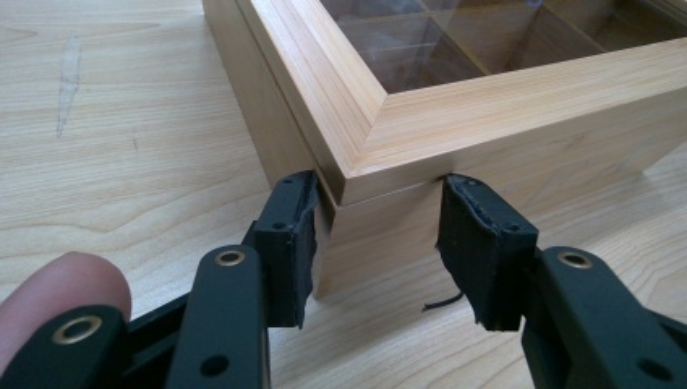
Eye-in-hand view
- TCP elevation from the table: 0.056 m
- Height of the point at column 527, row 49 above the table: 0.020 m
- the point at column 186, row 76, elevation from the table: 0.000 m
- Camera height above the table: 0.152 m
